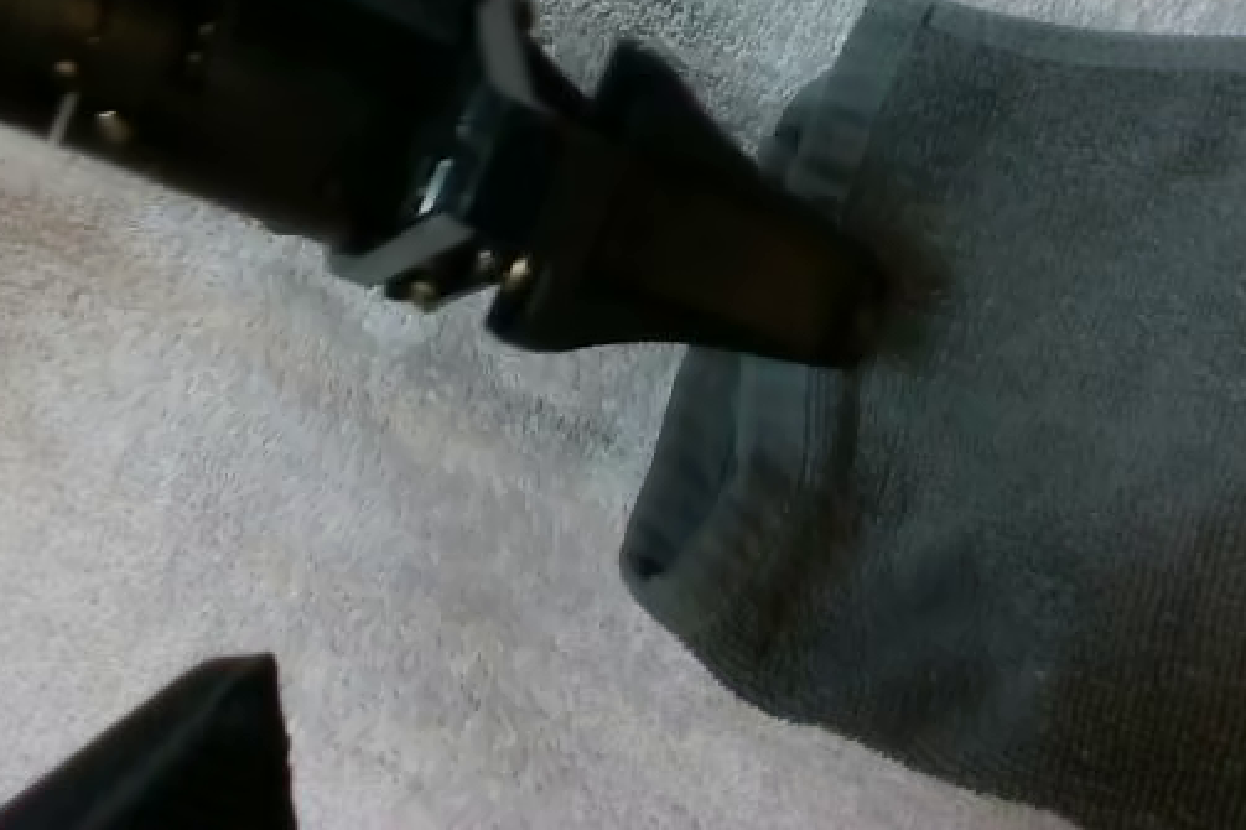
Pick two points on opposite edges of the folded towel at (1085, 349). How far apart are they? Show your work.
True size: about 15.8 cm
Edge pixels: (954, 780), (1181, 39)
Apparent size = sqrt((1181 - 954)^2 + (780 - 39)^2) = 775 px
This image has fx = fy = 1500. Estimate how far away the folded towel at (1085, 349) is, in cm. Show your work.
Distance = focal length * true size / apparent size = 1500 * 15.8 / 775 = 30.6 cm
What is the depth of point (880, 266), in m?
0.318
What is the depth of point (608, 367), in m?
0.357
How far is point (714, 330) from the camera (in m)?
0.269
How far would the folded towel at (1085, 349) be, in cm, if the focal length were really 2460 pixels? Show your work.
Distance = focal length * true size / apparent size = 2460 * 15.8 / 775 = 50.2 cm
